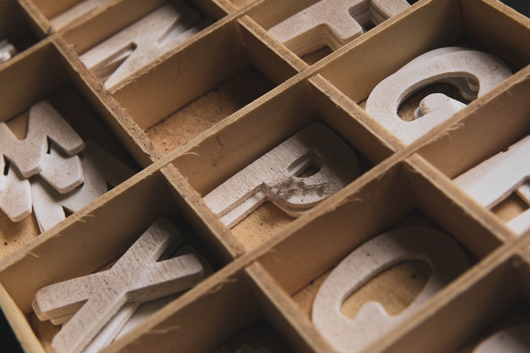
(1) Depth reading at the wooden compartment near (271, 133)?
A. 2307 mm
B. 509 mm
C. 1083 mm
D. 239 mm
Solution: D
